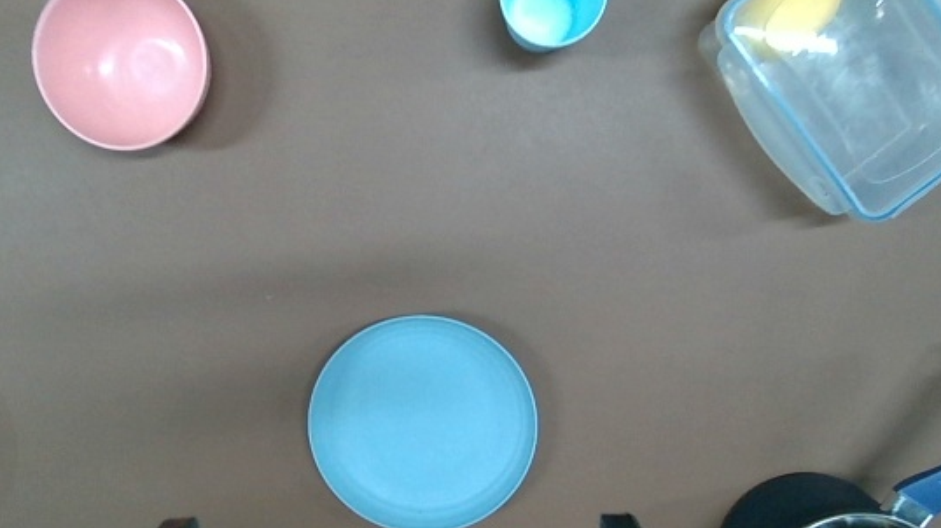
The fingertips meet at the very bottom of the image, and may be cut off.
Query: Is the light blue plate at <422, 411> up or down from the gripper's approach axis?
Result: Down
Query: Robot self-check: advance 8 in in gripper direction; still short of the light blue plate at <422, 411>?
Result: Yep
